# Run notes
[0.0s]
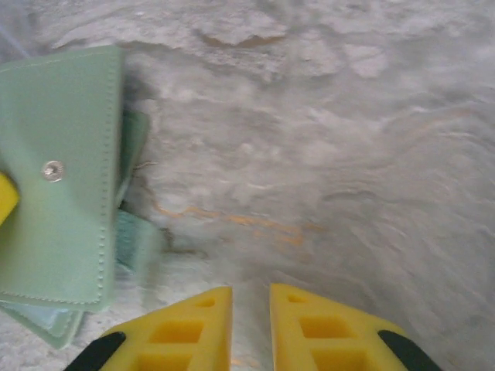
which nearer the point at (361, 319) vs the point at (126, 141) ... The point at (361, 319).
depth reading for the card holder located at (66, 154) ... 12.4 cm.
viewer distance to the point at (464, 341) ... 9.2 cm.
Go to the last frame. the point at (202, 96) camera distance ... 12.7 cm.
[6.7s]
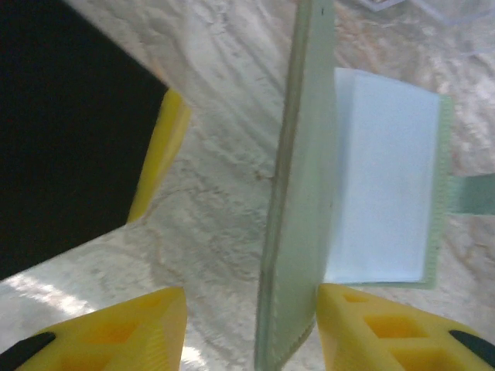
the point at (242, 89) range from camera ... 13.5 cm.
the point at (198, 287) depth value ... 13.0 cm.
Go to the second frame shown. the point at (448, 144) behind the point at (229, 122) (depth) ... 3.8 cm.
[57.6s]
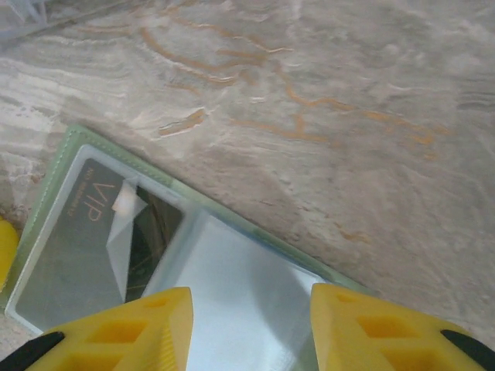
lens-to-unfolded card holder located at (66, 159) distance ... 15.1 cm.
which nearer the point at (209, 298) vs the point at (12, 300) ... The point at (209, 298).
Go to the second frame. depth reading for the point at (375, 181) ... 15.7 cm.
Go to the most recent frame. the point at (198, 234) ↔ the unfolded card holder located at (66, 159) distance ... 7.9 cm.
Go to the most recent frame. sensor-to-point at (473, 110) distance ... 11.9 cm.
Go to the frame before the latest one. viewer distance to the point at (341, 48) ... 15.0 cm.
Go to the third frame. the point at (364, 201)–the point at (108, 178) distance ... 11.9 cm.
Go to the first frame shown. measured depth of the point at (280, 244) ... 11.1 cm.
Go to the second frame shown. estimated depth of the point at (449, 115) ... 17.2 cm.
